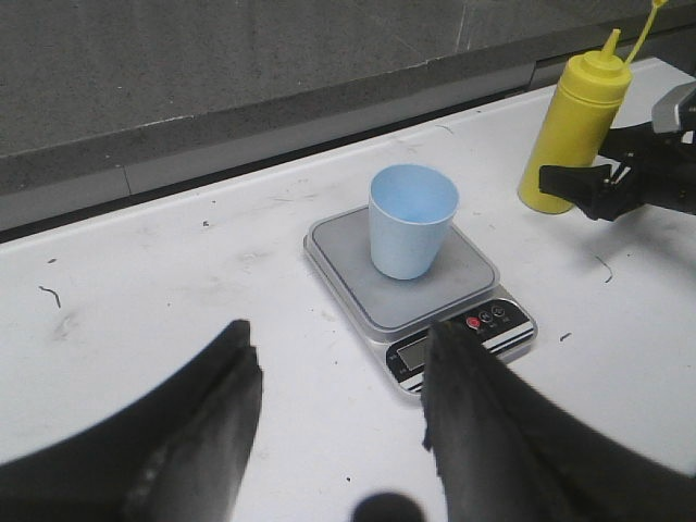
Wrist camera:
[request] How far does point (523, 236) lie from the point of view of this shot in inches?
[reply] 22.6
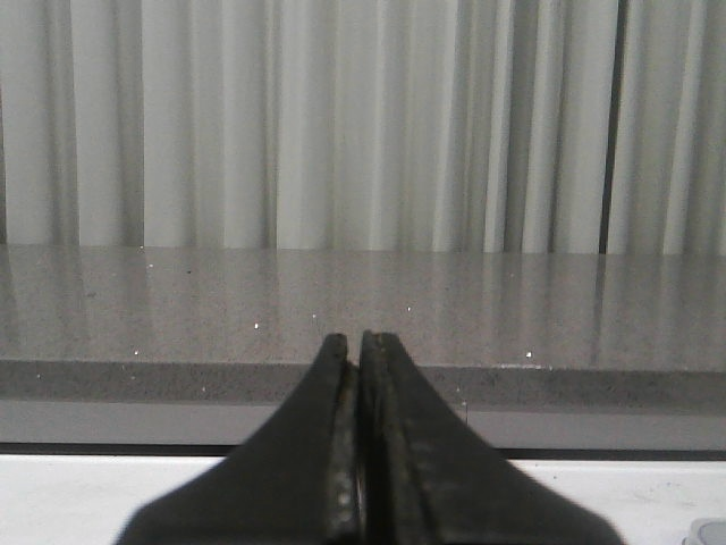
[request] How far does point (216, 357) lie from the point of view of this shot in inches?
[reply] 21.7
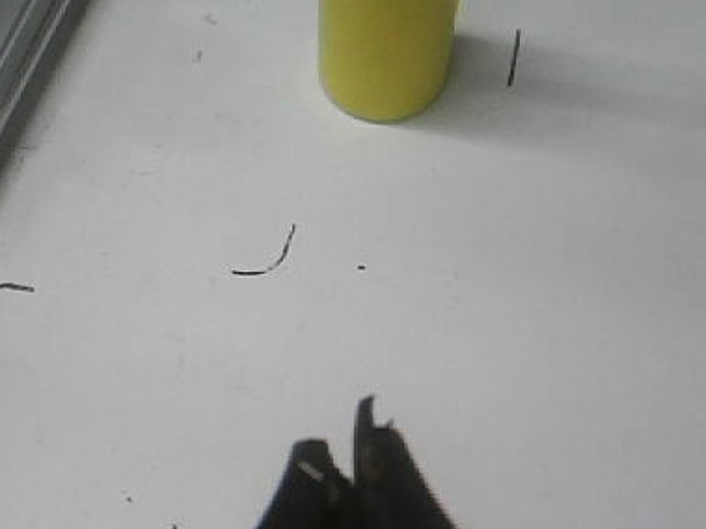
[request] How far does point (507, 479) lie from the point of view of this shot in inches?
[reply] 14.1
